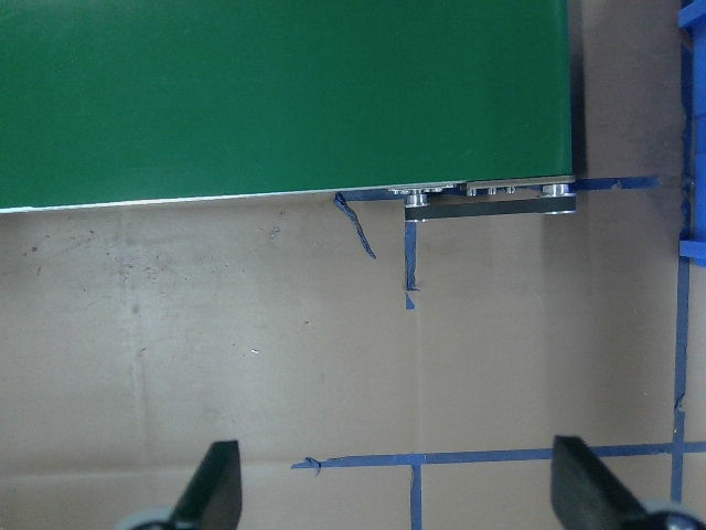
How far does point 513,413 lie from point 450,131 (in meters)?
0.259

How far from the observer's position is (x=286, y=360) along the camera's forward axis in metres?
0.461

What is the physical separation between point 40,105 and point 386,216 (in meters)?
0.278

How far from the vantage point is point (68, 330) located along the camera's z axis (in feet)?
1.510

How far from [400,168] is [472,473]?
288 mm

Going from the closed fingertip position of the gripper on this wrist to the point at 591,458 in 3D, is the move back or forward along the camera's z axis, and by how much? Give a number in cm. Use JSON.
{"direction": "back", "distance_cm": 3.1}

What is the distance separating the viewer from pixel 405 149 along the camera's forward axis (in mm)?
371

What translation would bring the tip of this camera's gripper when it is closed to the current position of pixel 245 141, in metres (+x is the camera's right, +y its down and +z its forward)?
(-0.091, -0.147, 0.212)

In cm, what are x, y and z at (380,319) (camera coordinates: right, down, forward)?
(2.2, 4.8, 45.6)

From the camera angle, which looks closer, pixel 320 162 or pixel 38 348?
pixel 320 162

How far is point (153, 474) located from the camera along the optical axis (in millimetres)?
473

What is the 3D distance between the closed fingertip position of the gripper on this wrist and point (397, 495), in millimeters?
349

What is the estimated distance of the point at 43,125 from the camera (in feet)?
1.227

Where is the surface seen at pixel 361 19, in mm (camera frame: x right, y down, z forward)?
(4, -174, 363)

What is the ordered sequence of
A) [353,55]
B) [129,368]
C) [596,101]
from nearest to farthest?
[353,55] → [596,101] → [129,368]

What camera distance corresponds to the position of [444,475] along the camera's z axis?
47.0 centimetres

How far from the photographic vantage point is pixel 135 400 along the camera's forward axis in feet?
1.530

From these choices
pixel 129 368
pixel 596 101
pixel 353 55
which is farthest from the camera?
pixel 129 368

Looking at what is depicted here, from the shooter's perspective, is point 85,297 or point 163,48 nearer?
point 163,48

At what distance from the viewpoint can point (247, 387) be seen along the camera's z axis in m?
0.464

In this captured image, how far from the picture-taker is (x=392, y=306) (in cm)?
45.5

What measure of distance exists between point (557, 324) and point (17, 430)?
19.74 inches

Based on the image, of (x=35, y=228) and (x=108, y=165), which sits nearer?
(x=108, y=165)

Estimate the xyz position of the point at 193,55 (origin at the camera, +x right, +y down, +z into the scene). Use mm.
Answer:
(-116, -150, 368)

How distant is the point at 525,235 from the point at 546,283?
0.152ft

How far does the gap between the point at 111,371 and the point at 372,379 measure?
0.772 ft

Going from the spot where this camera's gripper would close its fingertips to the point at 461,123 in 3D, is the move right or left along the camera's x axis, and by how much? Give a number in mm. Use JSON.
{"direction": "right", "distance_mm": 65}
